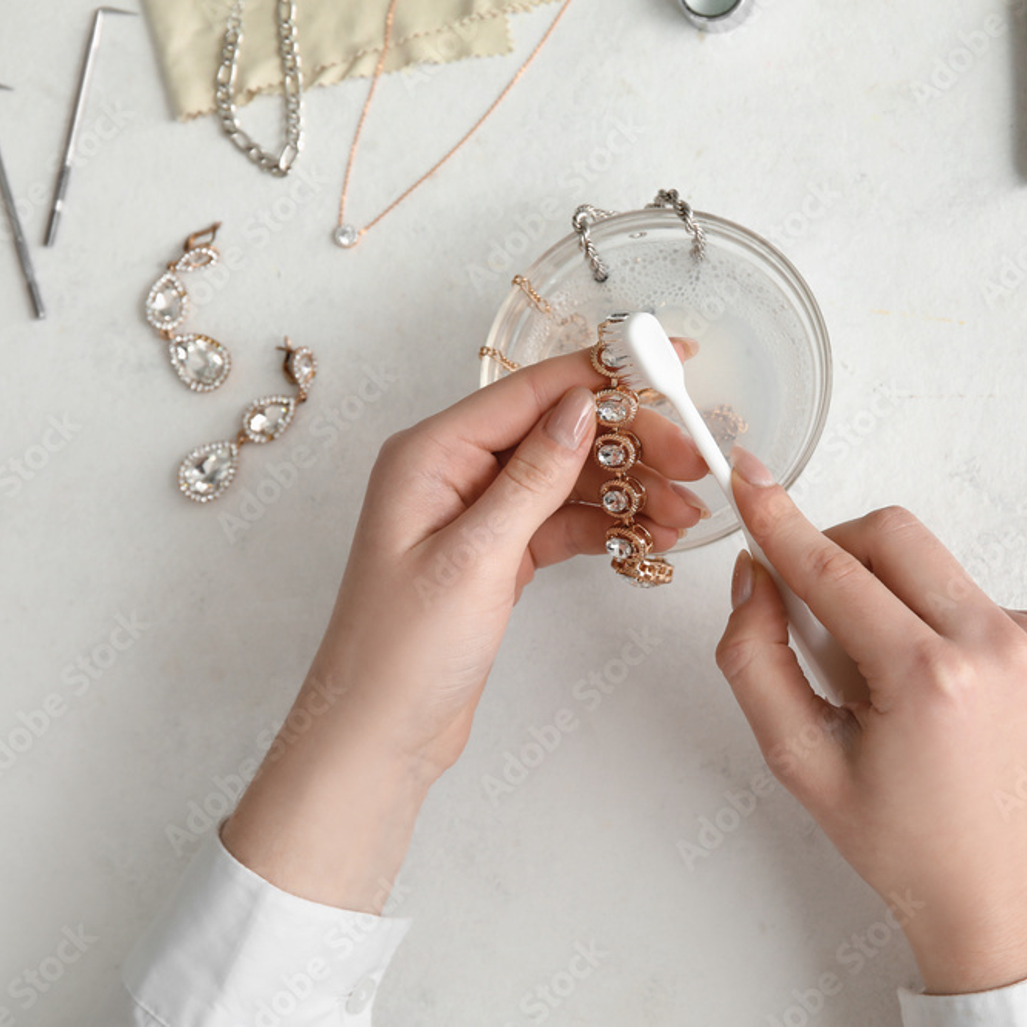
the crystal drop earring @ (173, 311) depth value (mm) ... 400
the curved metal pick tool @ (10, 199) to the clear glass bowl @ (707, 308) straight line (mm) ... 243
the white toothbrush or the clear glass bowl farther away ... clear glass bowl
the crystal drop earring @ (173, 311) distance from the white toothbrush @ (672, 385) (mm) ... 184
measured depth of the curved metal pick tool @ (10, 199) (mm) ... 412
